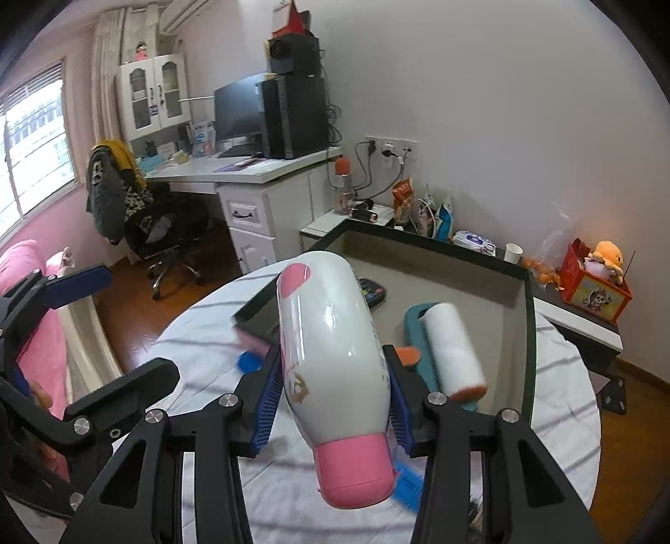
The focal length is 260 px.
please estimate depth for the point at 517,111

around 59.2 centimetres

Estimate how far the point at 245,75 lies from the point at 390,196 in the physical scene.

around 118.0 centimetres

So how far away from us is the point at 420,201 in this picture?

around 105.7 centimetres

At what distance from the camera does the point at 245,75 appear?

around 112.0 centimetres

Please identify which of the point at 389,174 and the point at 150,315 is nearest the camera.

the point at 389,174

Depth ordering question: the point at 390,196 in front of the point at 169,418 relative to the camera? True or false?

false

